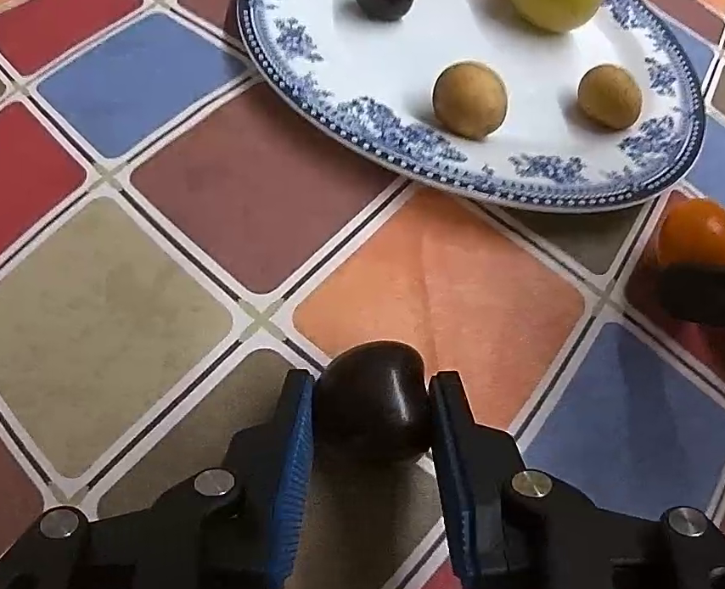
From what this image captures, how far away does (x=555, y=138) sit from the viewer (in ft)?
0.592

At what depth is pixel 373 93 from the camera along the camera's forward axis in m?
0.174

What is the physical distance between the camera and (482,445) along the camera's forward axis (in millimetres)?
92

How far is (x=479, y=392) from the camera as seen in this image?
0.462ft

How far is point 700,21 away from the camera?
0.262 m

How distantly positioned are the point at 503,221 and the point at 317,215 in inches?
2.40

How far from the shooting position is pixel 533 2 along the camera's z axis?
196 millimetres

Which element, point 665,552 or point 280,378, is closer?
point 665,552

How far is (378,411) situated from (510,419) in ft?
0.164

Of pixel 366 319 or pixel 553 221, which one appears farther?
pixel 553 221

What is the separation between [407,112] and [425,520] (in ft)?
0.426

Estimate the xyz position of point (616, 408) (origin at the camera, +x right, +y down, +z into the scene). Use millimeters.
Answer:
(76, 36, 142)

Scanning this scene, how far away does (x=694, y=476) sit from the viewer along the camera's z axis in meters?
0.134

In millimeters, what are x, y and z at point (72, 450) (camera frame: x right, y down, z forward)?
(-77, 43, 120)

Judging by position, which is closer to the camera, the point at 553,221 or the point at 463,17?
the point at 553,221

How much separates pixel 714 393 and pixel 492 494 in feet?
0.393

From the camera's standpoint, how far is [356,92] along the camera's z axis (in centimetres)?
17.2
